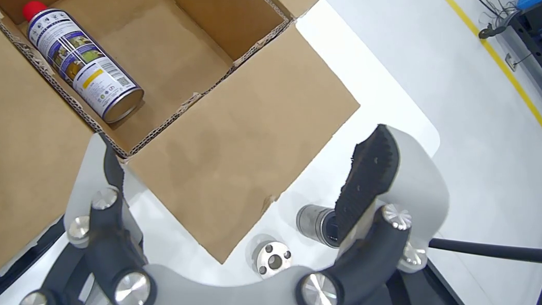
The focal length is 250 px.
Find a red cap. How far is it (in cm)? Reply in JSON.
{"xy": [32, 6], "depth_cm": 31.5}
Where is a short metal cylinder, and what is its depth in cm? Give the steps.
Position in the image: (315, 221)
Endpoints: (315, 240), (323, 206)
Apparent size = √((323 - 315)² + (240 - 206)²) = 35 px
True size ≈ 4.8 cm
Depth = focal length · true size / apparent size = 250 · 4.8 / 35 = 34.3 cm
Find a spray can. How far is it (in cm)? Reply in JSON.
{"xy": [81, 62], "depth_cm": 29.7}
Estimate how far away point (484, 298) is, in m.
1.19
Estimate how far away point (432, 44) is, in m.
1.53
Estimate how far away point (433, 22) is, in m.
1.59
